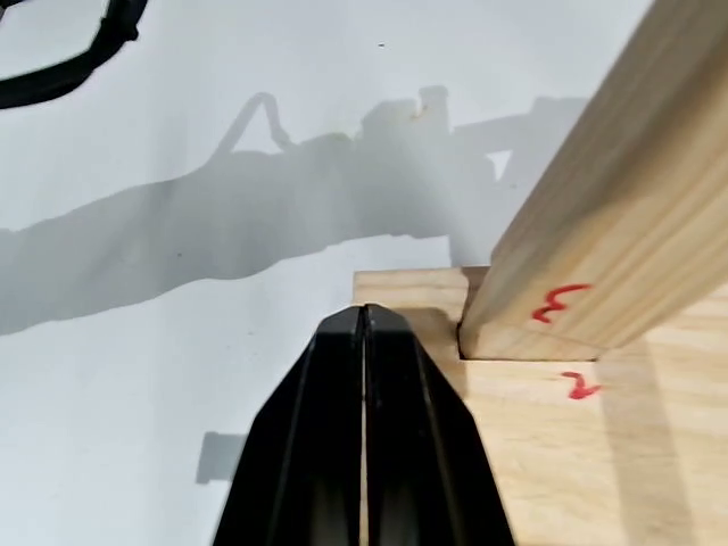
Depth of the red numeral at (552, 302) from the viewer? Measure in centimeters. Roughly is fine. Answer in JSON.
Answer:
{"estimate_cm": 9}
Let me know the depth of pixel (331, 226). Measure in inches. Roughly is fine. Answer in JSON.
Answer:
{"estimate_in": 7}
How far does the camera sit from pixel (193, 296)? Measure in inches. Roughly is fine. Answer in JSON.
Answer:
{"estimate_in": 6}
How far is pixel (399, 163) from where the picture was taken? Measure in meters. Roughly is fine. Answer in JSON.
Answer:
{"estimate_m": 0.18}
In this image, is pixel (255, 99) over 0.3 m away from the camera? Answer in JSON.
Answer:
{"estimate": false}
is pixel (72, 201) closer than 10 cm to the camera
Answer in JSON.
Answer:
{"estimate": false}
